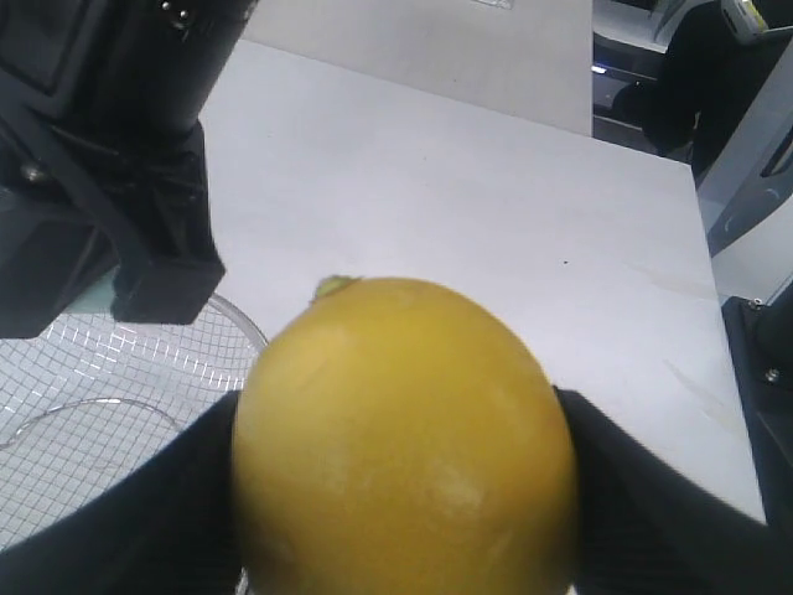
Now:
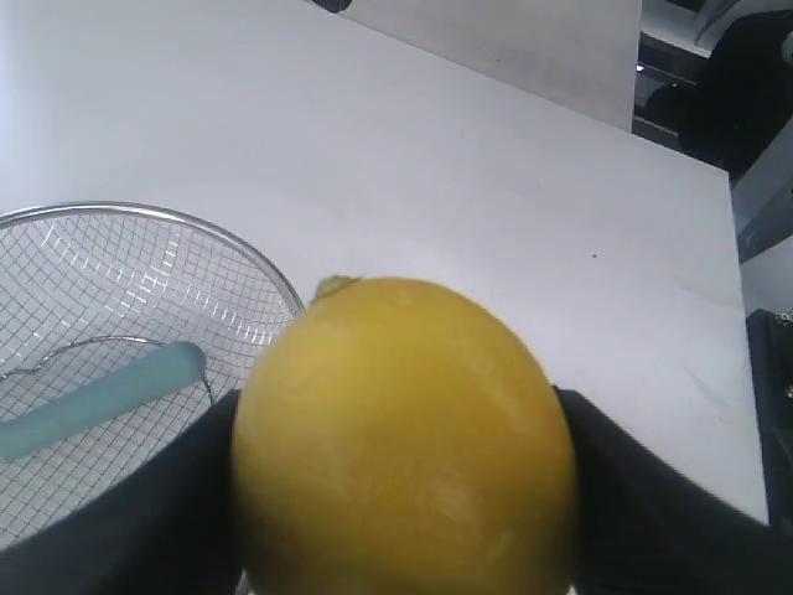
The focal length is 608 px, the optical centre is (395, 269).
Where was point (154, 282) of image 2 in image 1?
[122, 340]
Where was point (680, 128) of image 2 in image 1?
[645, 124]
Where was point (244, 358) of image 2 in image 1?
hidden
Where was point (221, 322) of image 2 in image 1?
[192, 373]
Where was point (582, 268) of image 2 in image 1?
[555, 276]
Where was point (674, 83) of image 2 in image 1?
[637, 81]
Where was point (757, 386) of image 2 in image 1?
[739, 374]
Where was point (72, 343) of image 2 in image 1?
[45, 413]
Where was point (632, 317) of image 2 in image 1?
[608, 320]
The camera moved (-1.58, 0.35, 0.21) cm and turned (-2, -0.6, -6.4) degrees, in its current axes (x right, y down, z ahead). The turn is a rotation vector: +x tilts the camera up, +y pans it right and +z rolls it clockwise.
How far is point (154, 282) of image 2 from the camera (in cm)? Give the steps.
Same point in image 1: (122, 340)
Lens distortion: small
Corrected for the turn = (122, 340) rotated by (2, 0.6, 6.4) degrees = (125, 288)
Shift in x = 125 − 154 = -29 px
Pixels from centre = 125 − 395 = -270 px
Depth = (focal length × move right − pixels from centre × move ahead) ÷ shift = (608 × (-1.58) − (-270) × 0.21) ÷ (-29) = (-960.64 − (-56.7)) ÷ (-29) = -903.94 ÷ (-29) = 31.2 cm
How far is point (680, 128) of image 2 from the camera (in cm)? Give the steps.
Same point in image 1: (645, 124)
Lens distortion: small
Corrected for the turn = (645, 124) rotated by (2, 0.6, 6.4) degrees = (671, 130)
Shift in x = 671 − 680 = -9 px, too small to triangulate
Depth by eye ≈ 138.5 cm
